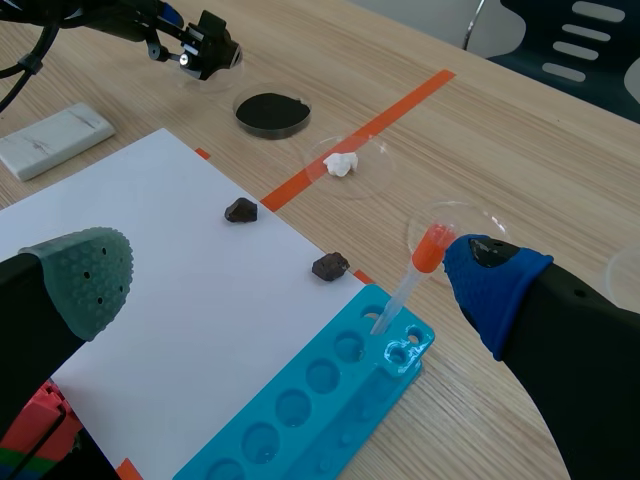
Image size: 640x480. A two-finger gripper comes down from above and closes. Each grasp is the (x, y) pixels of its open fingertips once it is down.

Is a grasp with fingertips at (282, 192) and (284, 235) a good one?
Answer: No

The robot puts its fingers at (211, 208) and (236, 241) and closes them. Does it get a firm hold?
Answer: No

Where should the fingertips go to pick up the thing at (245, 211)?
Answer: [[236, 239], [247, 191]]

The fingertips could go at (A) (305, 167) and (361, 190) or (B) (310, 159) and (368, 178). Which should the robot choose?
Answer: B

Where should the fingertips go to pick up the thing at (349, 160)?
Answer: [[323, 152], [357, 181]]

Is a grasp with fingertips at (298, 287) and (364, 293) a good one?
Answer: No

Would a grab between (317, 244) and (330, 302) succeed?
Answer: Yes

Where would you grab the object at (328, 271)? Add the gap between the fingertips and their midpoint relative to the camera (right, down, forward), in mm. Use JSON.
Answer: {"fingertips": [[323, 252], [339, 291]], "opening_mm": 39, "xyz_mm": [4, 27, 322]}

